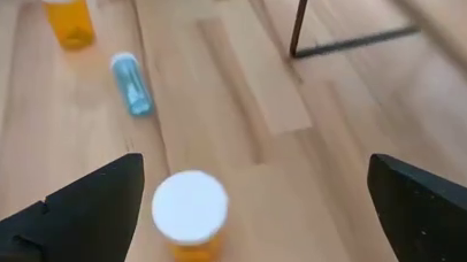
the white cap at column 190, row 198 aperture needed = 44 millimetres.
